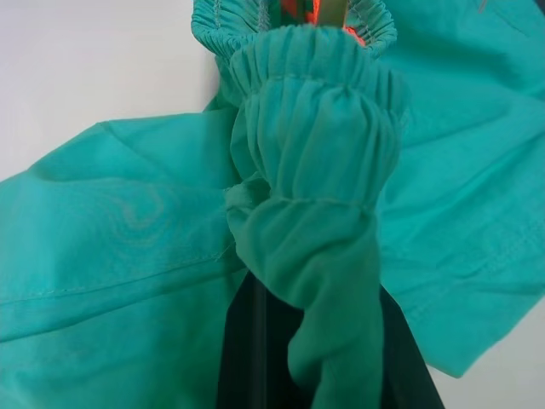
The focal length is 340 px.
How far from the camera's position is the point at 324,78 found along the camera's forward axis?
0.206ft

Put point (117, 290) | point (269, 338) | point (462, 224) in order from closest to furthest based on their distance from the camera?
point (269, 338) < point (117, 290) < point (462, 224)

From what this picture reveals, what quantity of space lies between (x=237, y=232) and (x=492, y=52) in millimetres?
167

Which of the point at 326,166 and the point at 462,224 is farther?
the point at 462,224

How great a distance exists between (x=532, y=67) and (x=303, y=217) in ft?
0.562

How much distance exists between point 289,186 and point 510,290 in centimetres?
11.2

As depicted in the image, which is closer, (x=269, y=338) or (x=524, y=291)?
(x=269, y=338)

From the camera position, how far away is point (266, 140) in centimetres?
6.3

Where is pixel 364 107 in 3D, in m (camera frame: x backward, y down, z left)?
(-0.063, -0.018, -0.017)

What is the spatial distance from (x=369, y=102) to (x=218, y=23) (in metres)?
0.071

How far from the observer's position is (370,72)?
0.065 meters

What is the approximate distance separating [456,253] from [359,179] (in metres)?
0.087

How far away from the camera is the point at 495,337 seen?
0.121 m

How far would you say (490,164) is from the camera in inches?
5.47

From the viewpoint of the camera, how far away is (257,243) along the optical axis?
62 millimetres

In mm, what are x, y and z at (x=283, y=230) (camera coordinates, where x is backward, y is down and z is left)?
(-60, 4, -2)

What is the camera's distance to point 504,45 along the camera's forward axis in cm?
16.2

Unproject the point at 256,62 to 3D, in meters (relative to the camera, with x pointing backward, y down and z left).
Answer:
(-0.067, -0.029, 0.003)

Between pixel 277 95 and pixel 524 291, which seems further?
pixel 524 291

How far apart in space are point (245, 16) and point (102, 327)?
0.350ft

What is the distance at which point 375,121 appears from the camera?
0.062 metres

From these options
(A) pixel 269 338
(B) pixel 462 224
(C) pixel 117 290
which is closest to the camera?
(A) pixel 269 338

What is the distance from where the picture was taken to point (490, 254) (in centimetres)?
12.7
